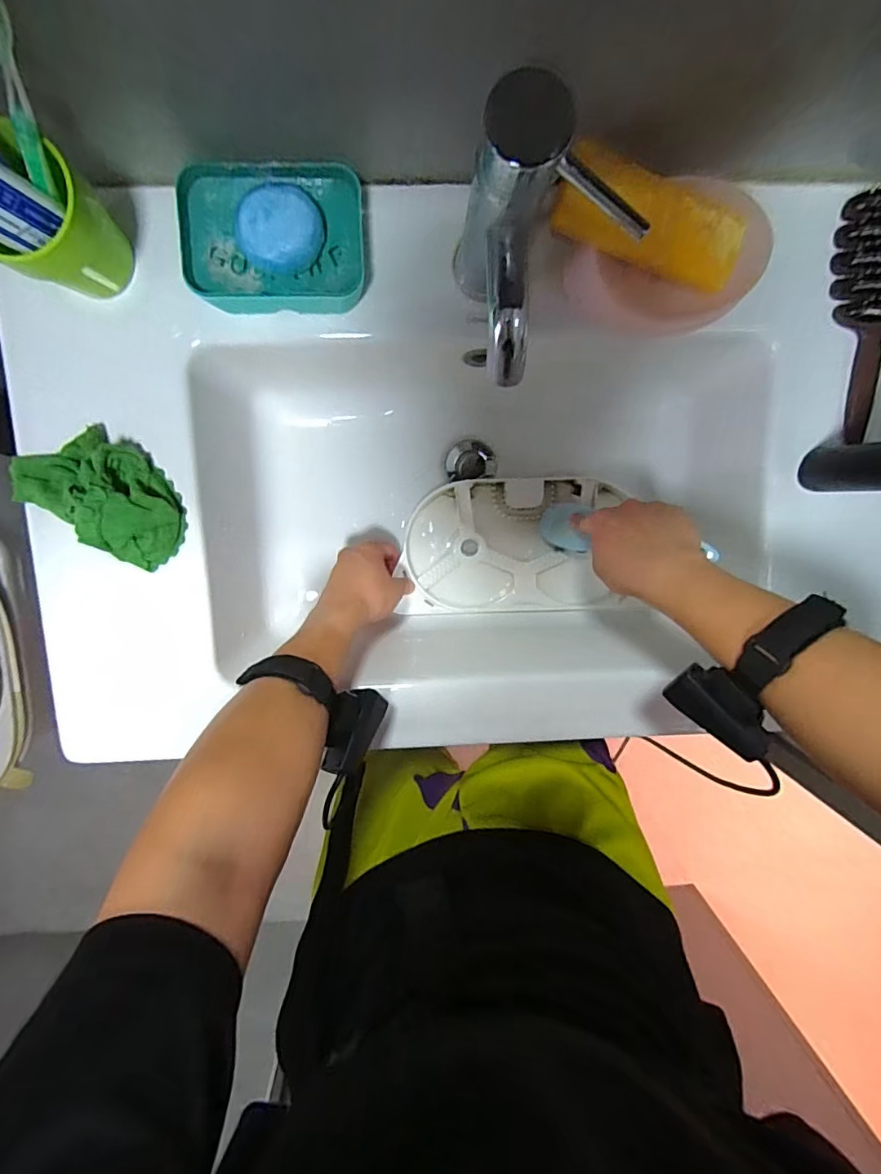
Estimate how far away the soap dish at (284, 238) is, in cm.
40.3
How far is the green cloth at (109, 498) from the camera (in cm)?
42.6
